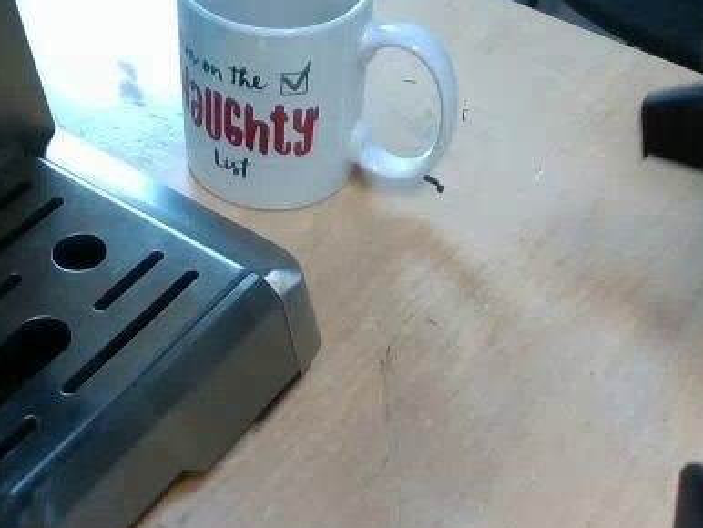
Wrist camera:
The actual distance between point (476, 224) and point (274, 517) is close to 17.9 centimetres.
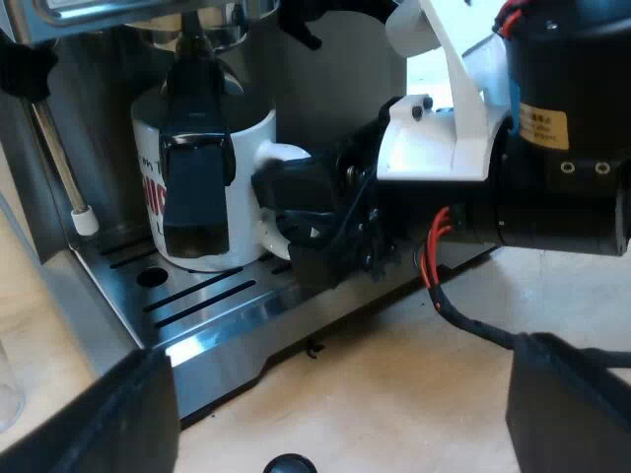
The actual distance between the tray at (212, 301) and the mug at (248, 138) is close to 9.9 centimetres.
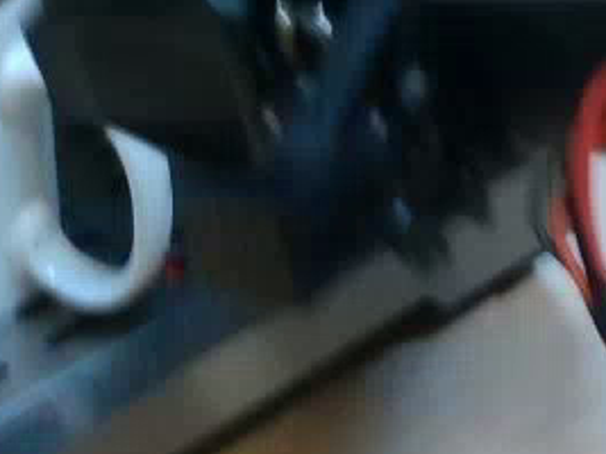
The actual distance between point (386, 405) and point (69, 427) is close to 12.2 centimetres.
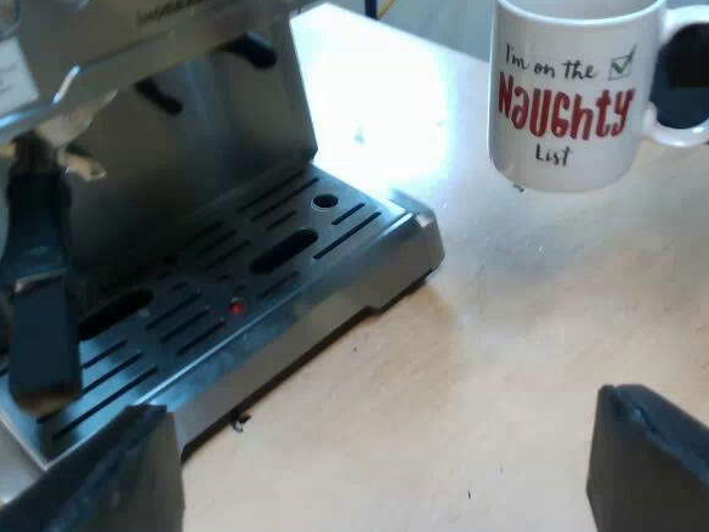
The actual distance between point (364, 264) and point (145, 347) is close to 14.6 centimetres.
